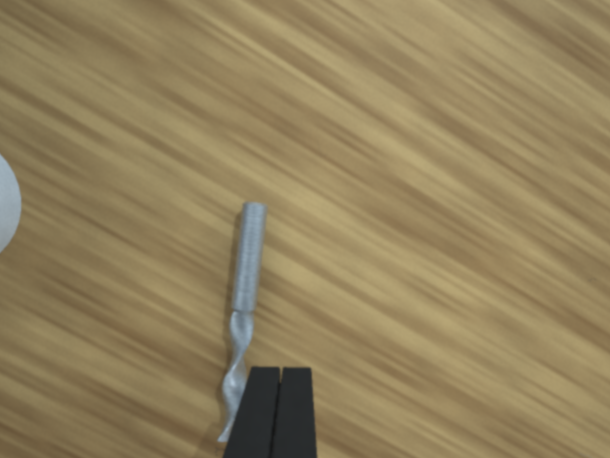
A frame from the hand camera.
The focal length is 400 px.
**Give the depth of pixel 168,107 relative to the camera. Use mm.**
142 mm

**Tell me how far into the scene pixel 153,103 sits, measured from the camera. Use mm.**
142 mm

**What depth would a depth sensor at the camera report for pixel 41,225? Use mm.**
142 mm

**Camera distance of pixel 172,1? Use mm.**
141 mm

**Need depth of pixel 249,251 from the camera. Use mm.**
137 mm

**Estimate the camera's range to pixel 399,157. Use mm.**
148 mm

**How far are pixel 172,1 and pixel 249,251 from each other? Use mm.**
91 mm

